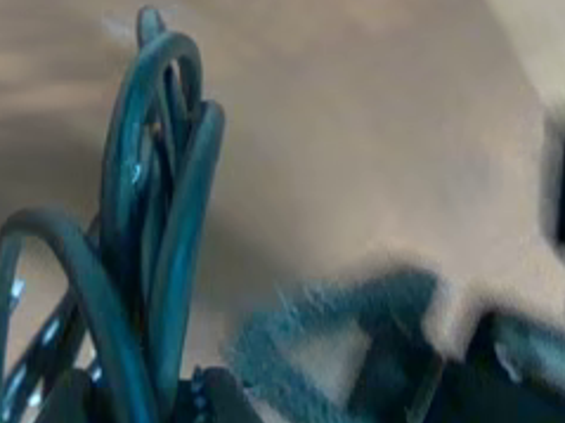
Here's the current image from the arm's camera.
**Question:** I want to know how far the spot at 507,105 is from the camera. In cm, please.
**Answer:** 83.8

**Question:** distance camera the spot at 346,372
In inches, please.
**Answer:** 9.2

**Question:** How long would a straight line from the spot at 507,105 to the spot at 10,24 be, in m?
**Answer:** 0.566

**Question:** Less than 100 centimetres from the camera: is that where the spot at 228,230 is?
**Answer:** yep

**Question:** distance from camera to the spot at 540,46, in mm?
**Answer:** 871

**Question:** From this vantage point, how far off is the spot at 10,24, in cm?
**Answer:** 42.3

